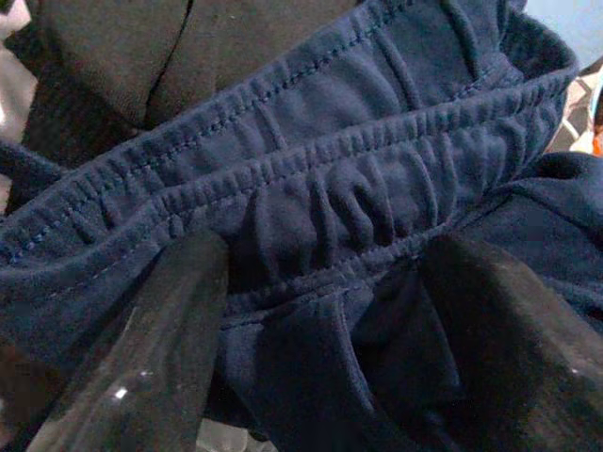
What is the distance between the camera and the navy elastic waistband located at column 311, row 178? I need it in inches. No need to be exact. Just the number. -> 4
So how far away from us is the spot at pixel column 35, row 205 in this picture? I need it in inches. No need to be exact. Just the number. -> 3
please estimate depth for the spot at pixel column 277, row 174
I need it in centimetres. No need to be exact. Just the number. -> 10
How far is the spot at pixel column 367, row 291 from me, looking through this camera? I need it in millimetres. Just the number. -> 105
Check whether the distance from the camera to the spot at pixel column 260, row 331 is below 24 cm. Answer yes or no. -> yes
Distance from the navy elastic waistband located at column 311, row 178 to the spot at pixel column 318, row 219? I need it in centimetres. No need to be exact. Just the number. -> 1
